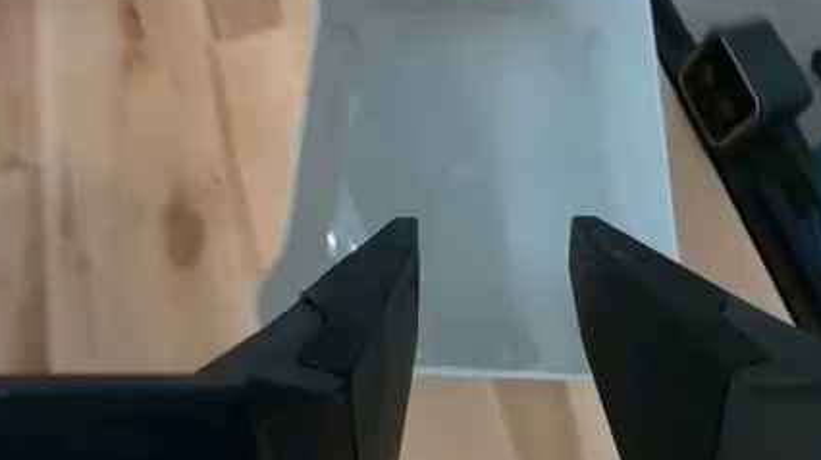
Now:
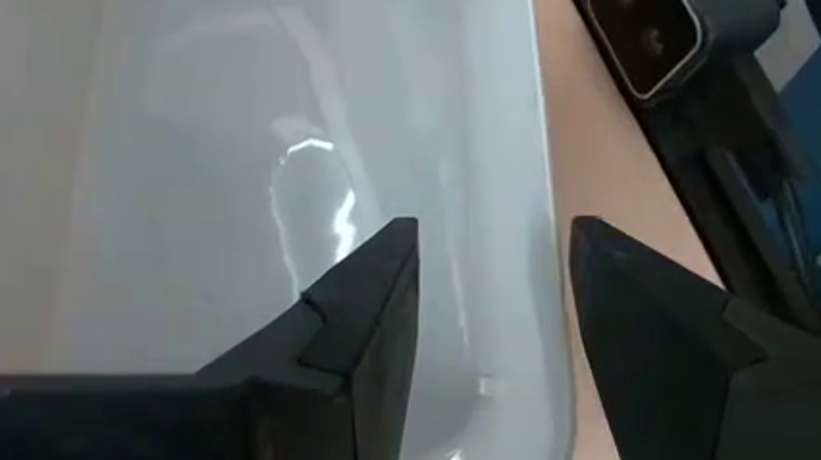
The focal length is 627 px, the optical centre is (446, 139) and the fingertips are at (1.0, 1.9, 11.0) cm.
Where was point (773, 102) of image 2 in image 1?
[807, 155]
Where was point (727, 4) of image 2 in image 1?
[776, 89]
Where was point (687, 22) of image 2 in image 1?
[749, 97]
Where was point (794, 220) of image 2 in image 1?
[820, 235]
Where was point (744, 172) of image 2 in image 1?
[787, 199]
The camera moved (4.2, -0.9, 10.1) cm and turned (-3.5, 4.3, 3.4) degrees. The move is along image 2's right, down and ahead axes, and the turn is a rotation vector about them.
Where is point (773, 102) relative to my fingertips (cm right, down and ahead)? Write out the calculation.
In image 1: (807, 155)
Lens distortion: small, but the shift is too small to rely on once the turn is undone
Estimated depth ≈ 17.3 cm
Right of the camera = (x − centre x) × depth ÷ focal length = (773 − 446) × 17.3 ÷ 627 = 9.0 cm
Down from the camera = (y − centre y) × depth ÷ focal length = (102 − 139) × 17.3 ÷ 627 = -1.0 cm
Offset = (right, down, depth) − fingertips = (9.0, -1.0, 17.3) − (1.0, 1.9, 11.0) = (8.0, -2.9, 6.3) cm
Between the fingers? no
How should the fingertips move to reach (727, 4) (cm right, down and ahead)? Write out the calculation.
In image 1: (776, 89)
Lens distortion: small
Without the rotation = (776, 89) rotated by (3.5, -4.3, -3.4) degrees = (716, 35)
Parallax in y = 35 − 4 = 31 px
Pixels from centre = 35 − 139 = -104 px
Depth = (focal length × move down − pixels from centre × move ahead) ÷ parallax = (627 × (-0.9) − (-104) × 10.1) ÷ 31 = (-564.3 − (-1050.4)) ÷ 31 = 486.1 ÷ 31 = 15.7 cm
Right of the camera = (x − centre x) × depth ÷ focal length = (727 − 446) × 15.7 ÷ 627 = 7.0 cm
Down from the camera = (y − centre y) × depth ÷ focal length = (4 − 139) × 15.7 ÷ 627 = -3.4 cm
Offset = (right, down, depth) − fingertips = (7.0, -3.4, 15.7) − (1.0, 1.9, 11.0) = (6.0, -5.3, 4.7) cm
Between the fingers? no
